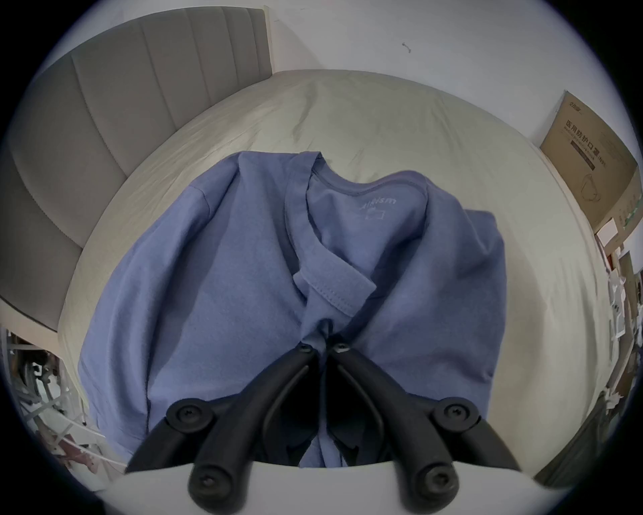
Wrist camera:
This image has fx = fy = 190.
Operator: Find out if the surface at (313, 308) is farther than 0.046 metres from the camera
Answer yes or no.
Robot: yes
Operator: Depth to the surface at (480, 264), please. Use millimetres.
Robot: Approximately 118 millimetres.
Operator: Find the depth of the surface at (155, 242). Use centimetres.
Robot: Around 11.4 centimetres.
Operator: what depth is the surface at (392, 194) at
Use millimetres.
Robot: Somewhere near 125 millimetres.
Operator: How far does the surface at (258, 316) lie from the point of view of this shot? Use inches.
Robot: That's 4.2 inches.
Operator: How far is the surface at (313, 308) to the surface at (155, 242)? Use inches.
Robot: They're about 5.3 inches apart.
